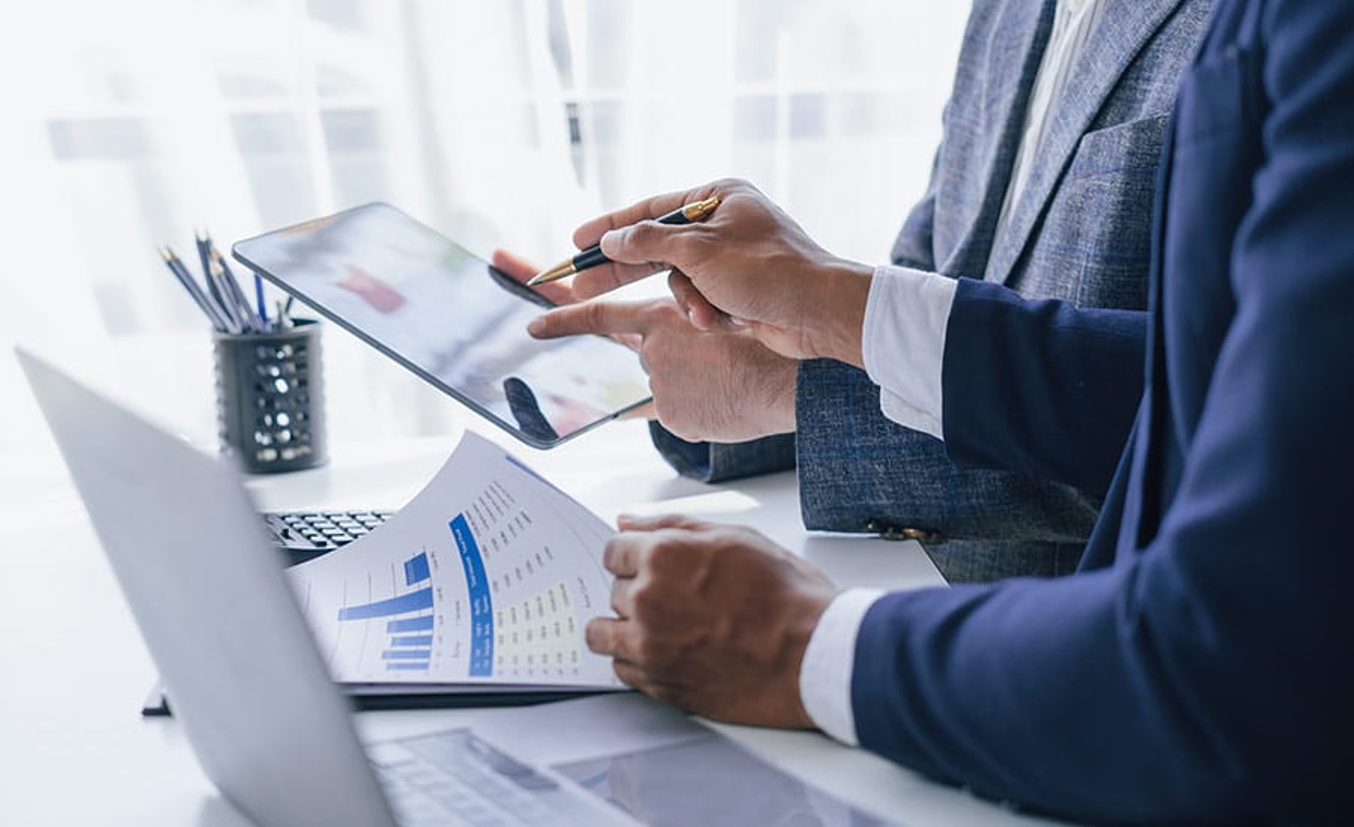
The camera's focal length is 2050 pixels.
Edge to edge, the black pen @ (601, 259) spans 1 cm.
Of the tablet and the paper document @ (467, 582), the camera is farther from the tablet.
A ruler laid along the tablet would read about 27 cm.
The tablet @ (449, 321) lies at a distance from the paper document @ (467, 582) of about 29 cm.
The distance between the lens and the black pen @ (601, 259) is 138 cm.
